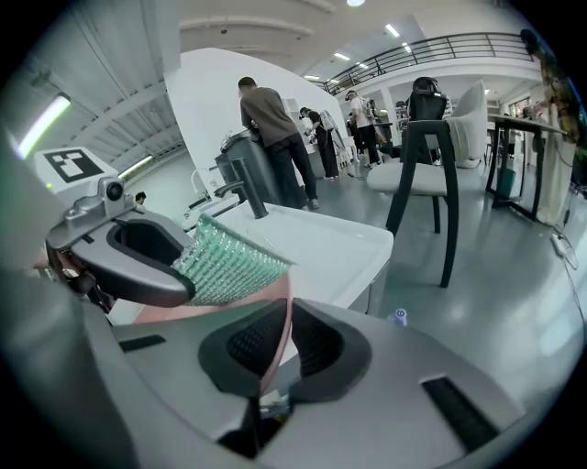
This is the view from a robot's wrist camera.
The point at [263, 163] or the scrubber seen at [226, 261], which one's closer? scrubber seen at [226, 261]
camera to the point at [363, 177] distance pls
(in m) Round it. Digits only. 2.15
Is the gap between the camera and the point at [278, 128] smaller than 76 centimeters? No.
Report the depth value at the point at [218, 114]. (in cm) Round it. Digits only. 141
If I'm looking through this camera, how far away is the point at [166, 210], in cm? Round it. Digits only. 315
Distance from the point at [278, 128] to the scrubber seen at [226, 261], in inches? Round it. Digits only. 55
